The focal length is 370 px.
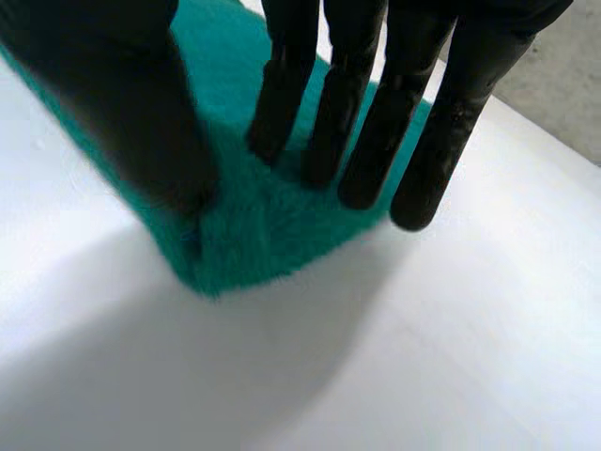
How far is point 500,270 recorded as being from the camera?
213 millimetres

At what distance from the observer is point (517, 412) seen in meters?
0.149

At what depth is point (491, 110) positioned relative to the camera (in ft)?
1.634

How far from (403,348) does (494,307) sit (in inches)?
2.78

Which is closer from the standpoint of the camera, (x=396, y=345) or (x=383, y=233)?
(x=396, y=345)

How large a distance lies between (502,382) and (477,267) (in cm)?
6.7

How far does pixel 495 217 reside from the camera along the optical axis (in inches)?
10.13

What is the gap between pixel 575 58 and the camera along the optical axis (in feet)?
1.665

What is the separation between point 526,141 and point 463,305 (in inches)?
14.60

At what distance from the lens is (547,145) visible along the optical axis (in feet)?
1.609

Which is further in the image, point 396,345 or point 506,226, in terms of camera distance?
point 506,226

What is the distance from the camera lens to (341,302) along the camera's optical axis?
15.0 centimetres

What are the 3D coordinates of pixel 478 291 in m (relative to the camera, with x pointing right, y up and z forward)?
(0.094, -0.036, 0.191)

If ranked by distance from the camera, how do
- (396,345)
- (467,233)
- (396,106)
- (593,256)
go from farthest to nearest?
(593,256) > (467,233) > (396,345) > (396,106)

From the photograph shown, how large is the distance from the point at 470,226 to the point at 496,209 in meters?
0.051

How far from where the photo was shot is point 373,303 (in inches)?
6.14

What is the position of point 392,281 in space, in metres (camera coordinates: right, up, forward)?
(0.044, -0.027, 0.170)

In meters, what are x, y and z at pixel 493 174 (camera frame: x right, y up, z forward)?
(0.170, 0.042, 0.318)

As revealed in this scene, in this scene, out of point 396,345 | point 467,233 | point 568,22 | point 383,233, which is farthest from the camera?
point 568,22

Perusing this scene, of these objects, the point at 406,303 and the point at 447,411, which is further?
the point at 406,303

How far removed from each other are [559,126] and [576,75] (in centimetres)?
7.0

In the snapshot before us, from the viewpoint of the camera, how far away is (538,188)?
343 millimetres

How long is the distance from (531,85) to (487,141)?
0.839 ft
